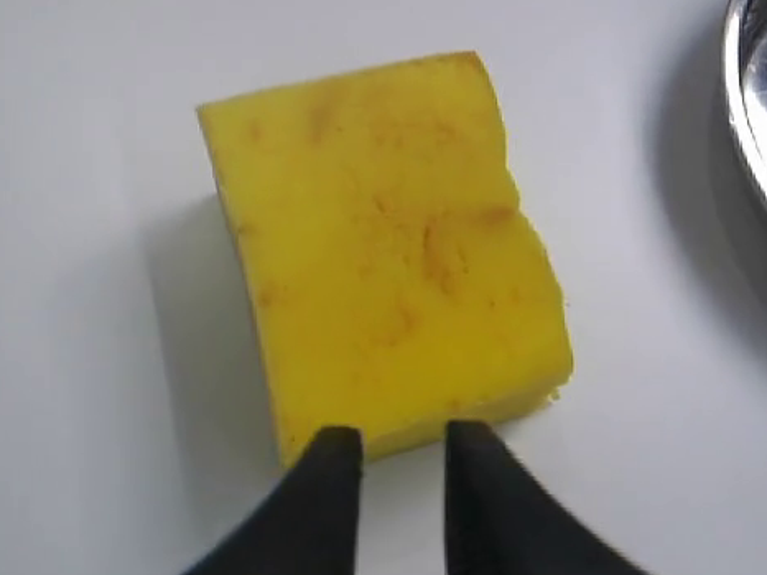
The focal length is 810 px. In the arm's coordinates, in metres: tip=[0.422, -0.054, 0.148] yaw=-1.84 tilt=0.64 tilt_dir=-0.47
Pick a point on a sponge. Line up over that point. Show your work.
Sponge: at (385, 256)
Going straight down, the gripper lands at: (330, 518)
Error right in the image: about 0.012 m
Error up in the image: about 0.080 m
Image right, in the arm's axes = (cos(yaw), sin(yaw)) = (cos(-1.84), sin(-1.84)) = (-0.266, -0.964)
Image up, in the arm's axes = (-sin(yaw), cos(yaw)) = (0.964, -0.266)
Move = error right * image right + error up * image up = 0.012 * (-0.266, -0.964) + 0.080 * (0.964, -0.266) = (0.074, -0.033) m
New position = tip + move = (0.422, -0.054) + (0.074, -0.033) = (0.496, -0.087) m
Length of the move = sqrt(0.074^2 + (-0.033)^2) = 0.081 m
Lined up to begin with (within 0.02 m)? 0.081 >= 0.02, so no
